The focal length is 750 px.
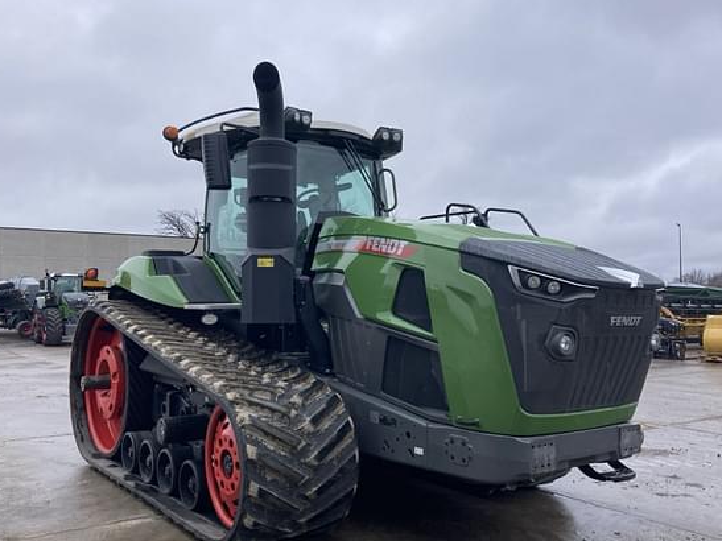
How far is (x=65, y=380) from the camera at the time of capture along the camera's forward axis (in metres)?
12.7

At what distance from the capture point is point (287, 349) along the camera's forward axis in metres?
4.84

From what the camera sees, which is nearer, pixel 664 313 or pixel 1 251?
pixel 664 313

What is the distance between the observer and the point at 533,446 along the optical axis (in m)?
3.63

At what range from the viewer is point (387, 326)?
414 centimetres

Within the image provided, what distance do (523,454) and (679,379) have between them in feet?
37.5

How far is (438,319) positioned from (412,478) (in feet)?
7.73

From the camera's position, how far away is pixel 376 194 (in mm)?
5373

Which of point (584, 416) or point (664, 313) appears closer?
point (584, 416)

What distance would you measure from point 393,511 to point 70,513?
7.00ft

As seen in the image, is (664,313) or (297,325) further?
(664,313)

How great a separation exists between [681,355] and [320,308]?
15.7m

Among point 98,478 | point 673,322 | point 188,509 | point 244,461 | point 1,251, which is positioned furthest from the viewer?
point 1,251

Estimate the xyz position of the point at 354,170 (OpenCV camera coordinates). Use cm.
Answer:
(-5, -70, 530)

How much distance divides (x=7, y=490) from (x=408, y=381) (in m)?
3.34

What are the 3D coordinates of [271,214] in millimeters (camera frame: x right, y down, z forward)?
(-525, -328, 4408)

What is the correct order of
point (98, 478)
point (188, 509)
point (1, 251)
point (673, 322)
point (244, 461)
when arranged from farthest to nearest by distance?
1. point (1, 251)
2. point (673, 322)
3. point (98, 478)
4. point (188, 509)
5. point (244, 461)

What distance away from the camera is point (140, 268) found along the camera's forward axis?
5.61 meters

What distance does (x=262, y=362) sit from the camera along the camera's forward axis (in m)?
4.63

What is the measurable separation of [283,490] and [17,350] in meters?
18.7

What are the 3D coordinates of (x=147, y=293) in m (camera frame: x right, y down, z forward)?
(-1.53, 0.16, 5.36)

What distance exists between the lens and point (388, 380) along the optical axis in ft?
13.7

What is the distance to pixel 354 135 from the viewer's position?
5.26m
